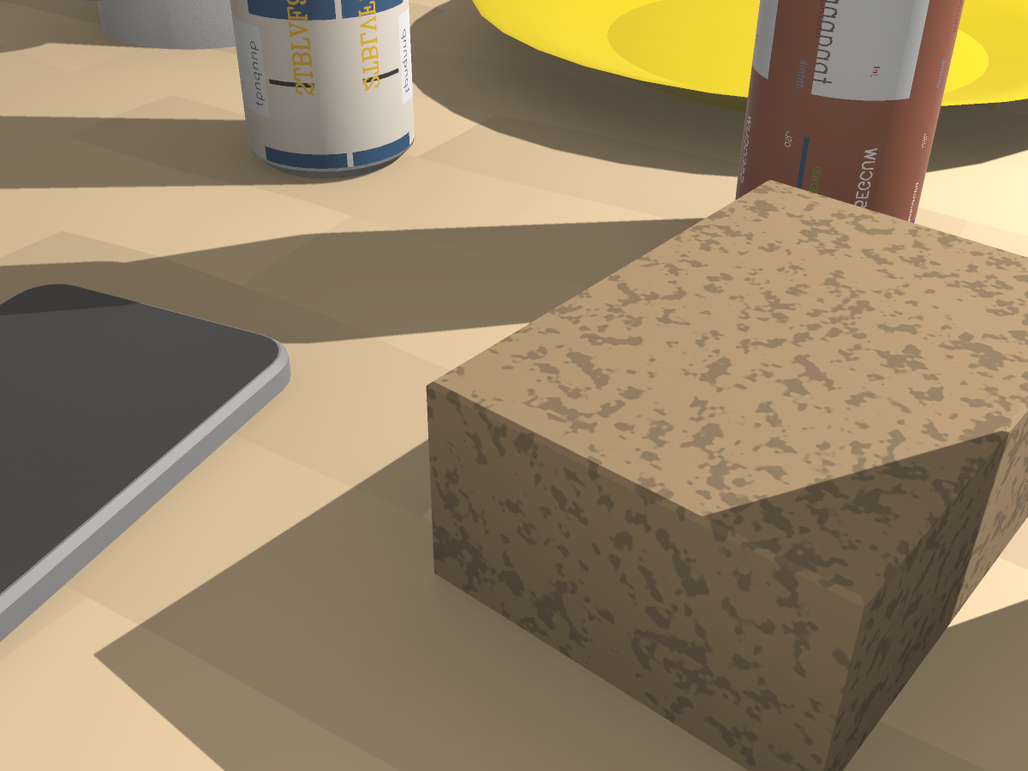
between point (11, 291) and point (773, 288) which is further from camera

point (11, 291)

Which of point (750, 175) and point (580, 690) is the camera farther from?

point (750, 175)

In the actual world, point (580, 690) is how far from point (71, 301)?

approximately 160 mm

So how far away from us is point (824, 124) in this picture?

approximately 267 mm

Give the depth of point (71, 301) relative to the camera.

approximately 266 mm

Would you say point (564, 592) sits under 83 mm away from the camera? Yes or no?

no

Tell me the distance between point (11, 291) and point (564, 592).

approximately 184 mm

